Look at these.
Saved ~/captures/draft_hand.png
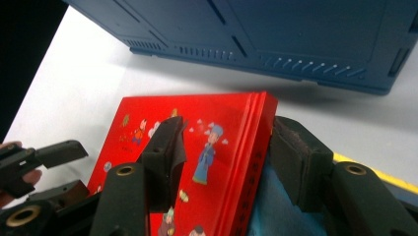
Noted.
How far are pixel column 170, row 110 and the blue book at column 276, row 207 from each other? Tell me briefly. ~3.7 in
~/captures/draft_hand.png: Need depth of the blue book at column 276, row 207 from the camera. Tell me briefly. Roughly 4.0 in from the viewpoint.
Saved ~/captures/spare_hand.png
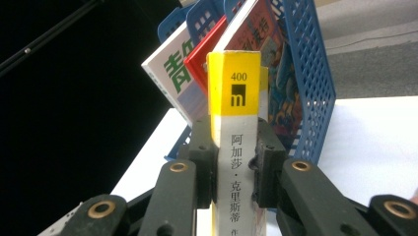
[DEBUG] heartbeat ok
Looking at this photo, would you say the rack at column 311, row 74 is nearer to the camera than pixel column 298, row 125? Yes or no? yes
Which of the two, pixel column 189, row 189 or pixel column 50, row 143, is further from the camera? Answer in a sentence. My answer is pixel column 50, row 143.
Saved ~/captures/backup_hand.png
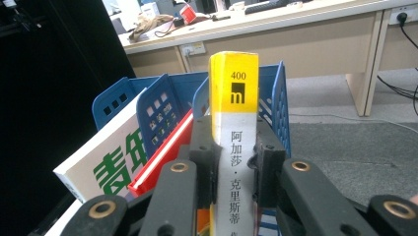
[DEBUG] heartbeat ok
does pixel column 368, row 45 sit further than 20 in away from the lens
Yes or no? yes
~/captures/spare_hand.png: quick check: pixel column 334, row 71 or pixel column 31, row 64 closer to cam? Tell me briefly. pixel column 31, row 64
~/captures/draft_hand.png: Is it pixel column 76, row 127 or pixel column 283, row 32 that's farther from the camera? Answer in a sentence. Pixel column 76, row 127 is further.
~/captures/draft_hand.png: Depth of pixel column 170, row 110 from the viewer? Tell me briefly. 6.1 in from the camera.
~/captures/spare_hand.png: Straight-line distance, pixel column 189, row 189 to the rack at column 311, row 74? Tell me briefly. 12.3 in or so.
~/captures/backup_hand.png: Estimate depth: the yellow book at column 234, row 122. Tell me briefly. Maybe 3.3 in.
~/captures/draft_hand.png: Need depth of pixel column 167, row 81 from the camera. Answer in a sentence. I'd estimate 8.6 in.
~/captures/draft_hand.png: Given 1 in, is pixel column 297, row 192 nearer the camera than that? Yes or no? no
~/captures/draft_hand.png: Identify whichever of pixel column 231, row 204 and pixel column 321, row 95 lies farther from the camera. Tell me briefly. Pixel column 321, row 95, I'd say.
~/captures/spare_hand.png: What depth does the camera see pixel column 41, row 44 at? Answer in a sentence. Its depth is about 42.4 in.
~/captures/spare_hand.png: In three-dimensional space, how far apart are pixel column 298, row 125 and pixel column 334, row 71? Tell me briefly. Close to 46.2 in.
